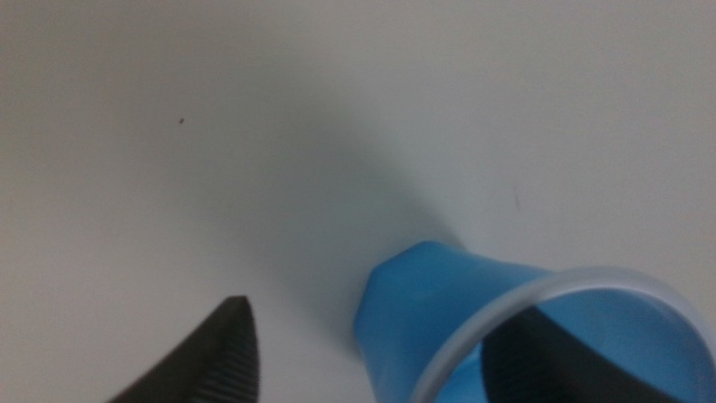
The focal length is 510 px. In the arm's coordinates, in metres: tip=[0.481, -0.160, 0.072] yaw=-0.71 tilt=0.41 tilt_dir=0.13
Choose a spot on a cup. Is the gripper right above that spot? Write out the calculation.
Cup: pixel (448, 308)
Going straight down, the gripper lands at: (338, 285)
Offset right in the image ≈ 0.021 m
Offset up in the image ≈ 0.000 m
Image right, in the arm's axes = (cos(yaw), sin(yaw)) = (cos(-0.71), sin(-0.71)) = (0.758, -0.652)
Image up, in the arm's axes = (-sin(yaw), cos(yaw)) = (0.652, 0.758)
Move = offset right × image right + offset up × image up = 0.021 × (0.758, -0.652) + 0.000 × (0.652, 0.758) = (0.016, -0.014) m
New position = tip + move = (0.481, -0.160) + (0.016, -0.014) = (0.497, -0.174) m
Length of the move = √(0.016² + (-0.014)²) = 0.021 m
Lined up (within 0.02 m)? 0.021 ≥ 0.02, so no
